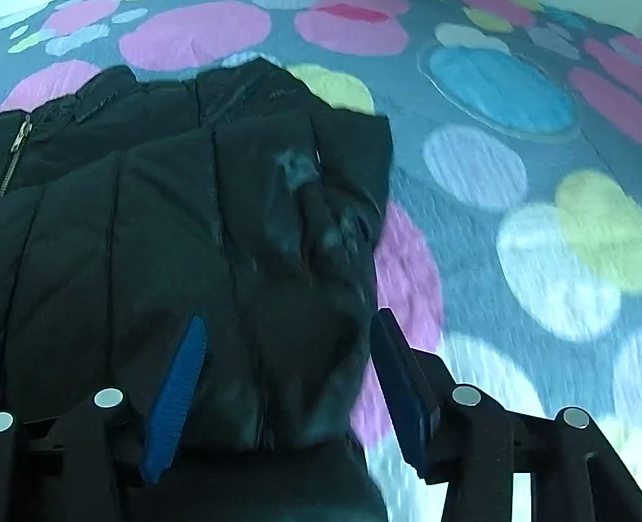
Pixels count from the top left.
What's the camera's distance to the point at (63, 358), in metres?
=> I'd estimate 0.121 metres.
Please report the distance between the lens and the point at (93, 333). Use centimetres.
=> It's roughly 12.9 centimetres from the lens.
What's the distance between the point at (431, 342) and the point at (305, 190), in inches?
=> My estimate is 3.5 inches.
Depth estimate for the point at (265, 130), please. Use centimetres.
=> Its depth is about 18.0 centimetres.
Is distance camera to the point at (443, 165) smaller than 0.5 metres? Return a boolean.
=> True
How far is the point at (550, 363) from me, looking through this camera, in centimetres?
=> Roughly 16.2 centimetres.
